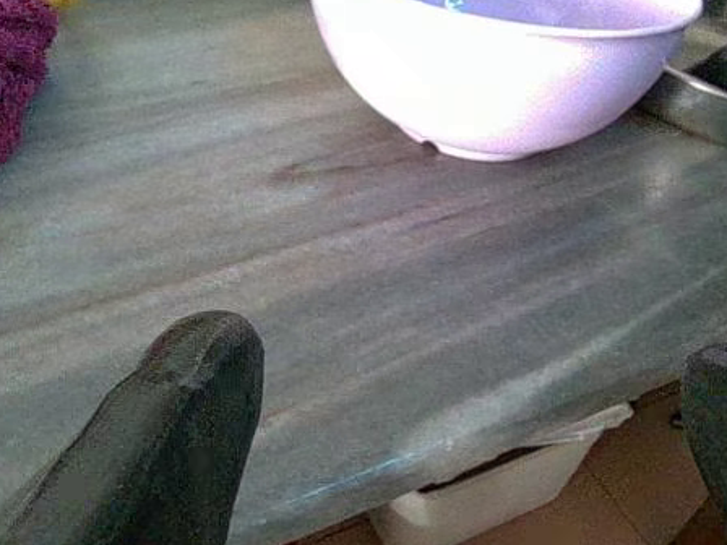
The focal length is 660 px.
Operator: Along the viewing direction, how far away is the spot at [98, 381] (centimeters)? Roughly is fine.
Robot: 16
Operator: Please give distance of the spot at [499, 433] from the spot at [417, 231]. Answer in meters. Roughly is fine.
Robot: 0.08
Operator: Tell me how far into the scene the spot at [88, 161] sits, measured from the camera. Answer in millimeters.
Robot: 232
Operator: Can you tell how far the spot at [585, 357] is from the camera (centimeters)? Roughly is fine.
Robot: 17
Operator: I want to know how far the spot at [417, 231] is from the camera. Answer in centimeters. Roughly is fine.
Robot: 21
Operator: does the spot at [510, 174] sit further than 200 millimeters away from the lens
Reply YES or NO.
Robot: YES
